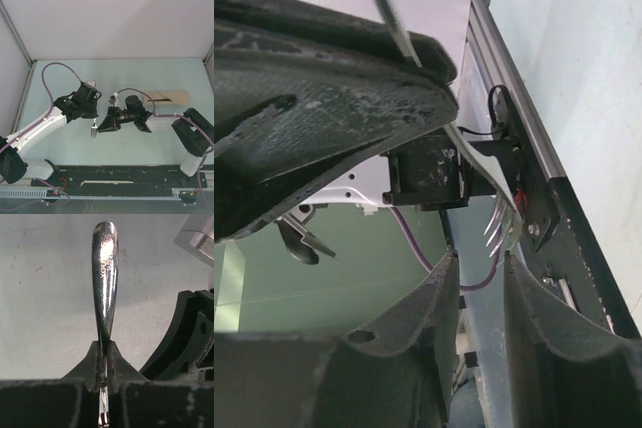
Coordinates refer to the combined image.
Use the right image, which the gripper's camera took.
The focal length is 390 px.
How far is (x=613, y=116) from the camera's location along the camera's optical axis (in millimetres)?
263

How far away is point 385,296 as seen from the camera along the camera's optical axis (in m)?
1.725

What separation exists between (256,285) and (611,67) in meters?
1.708

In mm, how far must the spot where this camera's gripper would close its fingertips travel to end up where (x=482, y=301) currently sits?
576

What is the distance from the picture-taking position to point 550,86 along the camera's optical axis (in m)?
0.356

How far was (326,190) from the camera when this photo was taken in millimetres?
395

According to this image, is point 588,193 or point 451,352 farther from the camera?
point 588,193

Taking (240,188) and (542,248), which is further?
(542,248)

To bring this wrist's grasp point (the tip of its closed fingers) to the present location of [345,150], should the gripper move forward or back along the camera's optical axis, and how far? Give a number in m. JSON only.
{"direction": "back", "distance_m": 0.045}

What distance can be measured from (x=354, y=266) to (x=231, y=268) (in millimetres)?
492

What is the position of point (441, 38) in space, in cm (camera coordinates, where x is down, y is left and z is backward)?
(-29.1, -2.4, -63.8)

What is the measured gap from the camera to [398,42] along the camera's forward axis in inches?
3.30

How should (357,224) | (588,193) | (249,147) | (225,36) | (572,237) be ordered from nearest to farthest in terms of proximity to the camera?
(225,36) < (249,147) < (588,193) < (572,237) < (357,224)

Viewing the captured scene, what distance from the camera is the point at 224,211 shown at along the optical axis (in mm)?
118

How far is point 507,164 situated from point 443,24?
12.91 inches

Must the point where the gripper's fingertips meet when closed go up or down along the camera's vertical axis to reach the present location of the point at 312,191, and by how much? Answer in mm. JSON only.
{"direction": "up", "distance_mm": 23}

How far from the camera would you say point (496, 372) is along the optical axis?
0.632 m

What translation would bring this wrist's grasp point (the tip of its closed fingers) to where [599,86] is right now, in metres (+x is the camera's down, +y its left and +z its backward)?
(-0.115, -0.109, -0.129)

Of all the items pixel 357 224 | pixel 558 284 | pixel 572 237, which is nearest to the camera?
pixel 572 237

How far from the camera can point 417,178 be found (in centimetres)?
38.4

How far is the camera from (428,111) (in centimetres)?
9.0

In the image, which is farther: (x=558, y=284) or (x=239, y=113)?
(x=558, y=284)

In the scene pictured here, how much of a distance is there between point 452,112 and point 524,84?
0.377m

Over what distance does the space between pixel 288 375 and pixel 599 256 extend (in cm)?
31.2

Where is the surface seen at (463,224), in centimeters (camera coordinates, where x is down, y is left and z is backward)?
(2.3, -7.5, -79.8)

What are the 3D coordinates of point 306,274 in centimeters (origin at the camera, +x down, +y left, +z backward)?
(25.1, 49.9, -169.0)

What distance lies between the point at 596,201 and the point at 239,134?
0.269 meters
